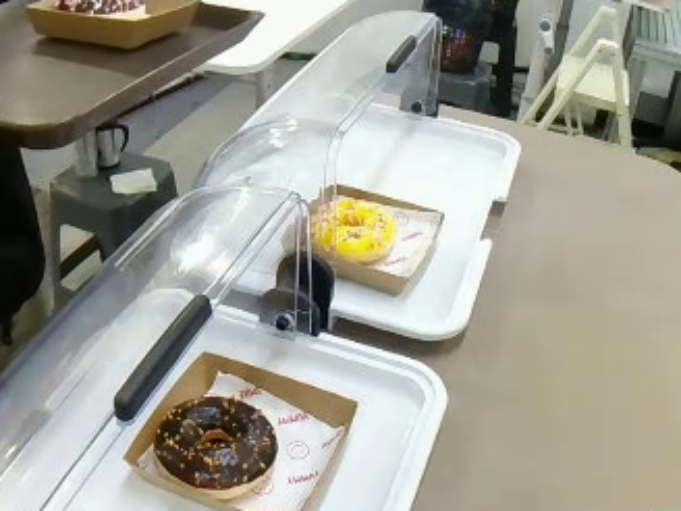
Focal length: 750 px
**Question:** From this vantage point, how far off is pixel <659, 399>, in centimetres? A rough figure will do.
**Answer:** 67 centimetres

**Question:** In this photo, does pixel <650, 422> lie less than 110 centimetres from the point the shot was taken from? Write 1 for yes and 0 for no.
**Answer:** 1

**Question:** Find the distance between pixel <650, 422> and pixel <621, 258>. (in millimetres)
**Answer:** 258 millimetres

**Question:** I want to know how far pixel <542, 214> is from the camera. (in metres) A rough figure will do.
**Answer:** 0.91 metres

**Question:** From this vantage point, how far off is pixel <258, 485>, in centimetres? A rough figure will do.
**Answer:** 54 centimetres

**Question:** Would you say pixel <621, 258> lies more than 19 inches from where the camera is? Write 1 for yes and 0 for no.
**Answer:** 1

